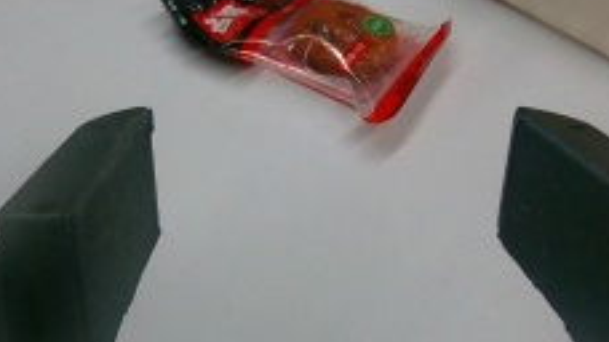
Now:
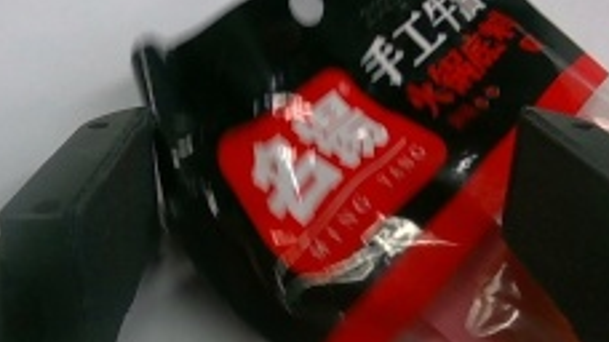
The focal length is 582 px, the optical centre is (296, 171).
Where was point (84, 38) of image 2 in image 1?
[140, 4]
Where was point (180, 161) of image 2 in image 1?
[178, 23]
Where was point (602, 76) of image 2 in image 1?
out of view
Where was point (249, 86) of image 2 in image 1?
[197, 2]
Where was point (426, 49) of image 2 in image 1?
out of view
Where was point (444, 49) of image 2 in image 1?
out of view
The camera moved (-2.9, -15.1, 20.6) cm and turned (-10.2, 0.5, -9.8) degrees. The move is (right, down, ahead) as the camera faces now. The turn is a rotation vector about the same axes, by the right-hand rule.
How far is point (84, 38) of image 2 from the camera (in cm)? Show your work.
Match in image 1: (140, 4)
Lens distortion: small
Without the rotation = (140, 4) rotated by (10.2, -0.5, 9.8) degrees = (165, -143)
Disparity in y = -143 - 38 = -181 px
Pixels from centre = -143 - 171 = -314 px
Depth = (focal length · move down - pixels from centre · move ahead) / disparity = (582 · (-15.1) - (-314) · 20.6) / (-181) = (-8788.2 - (-6468.4)) / (-181) = -2319.8 / (-181) = 12.8 cm
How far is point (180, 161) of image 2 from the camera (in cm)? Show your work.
Match in image 1: (178, 23)
Lens distortion: small
Without the rotation = (178, 23) rotated by (10.2, -0.5, 9.8) degrees = (203, -114)
Disparity in y = -114 - 161 = -275 px
Pixels from centre = -114 - 171 = -285 px
Depth = (focal length · move down - pixels from centre · move ahead) / disparity = (582 · (-15.1) - (-285) · 20.6) / (-275) = (-8788.2 - (-5871)) / (-275) = -2917.2 / (-275) = 10.6 cm
